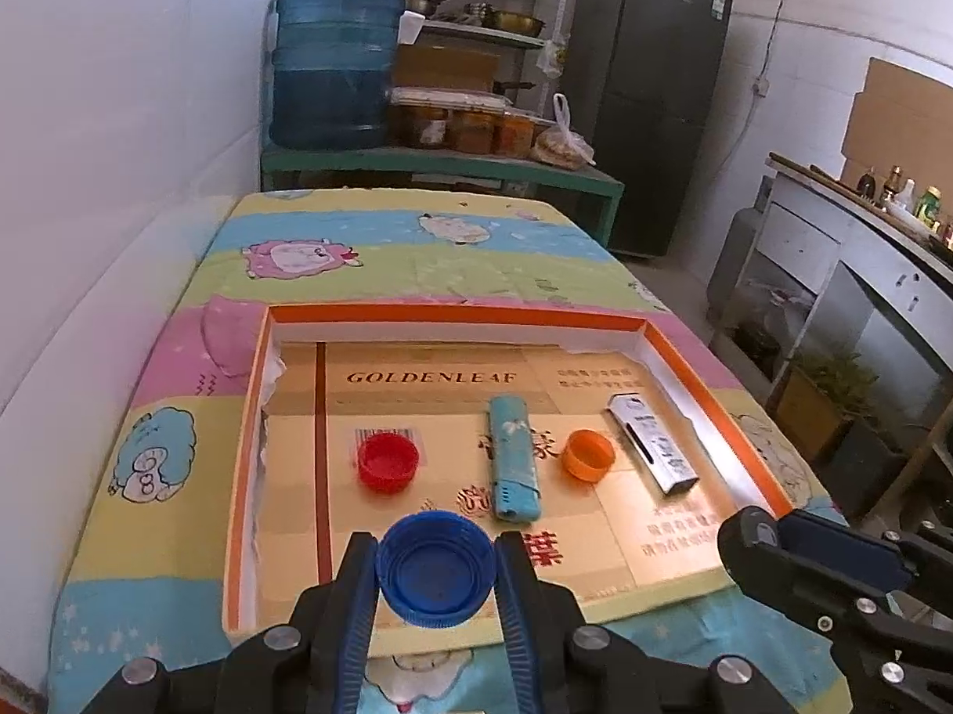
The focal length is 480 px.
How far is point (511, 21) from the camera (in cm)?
146.0
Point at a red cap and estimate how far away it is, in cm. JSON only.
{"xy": [388, 462], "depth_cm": 24.9}
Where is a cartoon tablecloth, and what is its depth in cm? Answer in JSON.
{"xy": [413, 250], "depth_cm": 49.2}
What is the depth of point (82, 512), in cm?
20.7
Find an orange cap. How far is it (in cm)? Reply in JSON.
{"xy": [589, 454], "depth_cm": 27.2}
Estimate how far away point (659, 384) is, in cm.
35.1
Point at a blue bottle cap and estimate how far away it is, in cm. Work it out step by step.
Pixel: (436, 564)
Opposite edges: (435, 510), (435, 629)
Size in pixels = 629 − 510 = 119 px
Physical size ≈ 3.1 cm
Distance = focal length × physical size ÷ size in pixels = 480 × 3.1 ÷ 119 = 12.5 cm
